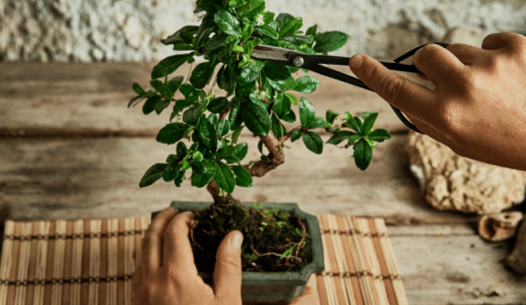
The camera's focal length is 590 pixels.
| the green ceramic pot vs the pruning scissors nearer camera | the pruning scissors |
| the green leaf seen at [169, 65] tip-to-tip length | 3.7 cm |
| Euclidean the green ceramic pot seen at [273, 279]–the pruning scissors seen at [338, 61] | 21.1 cm |
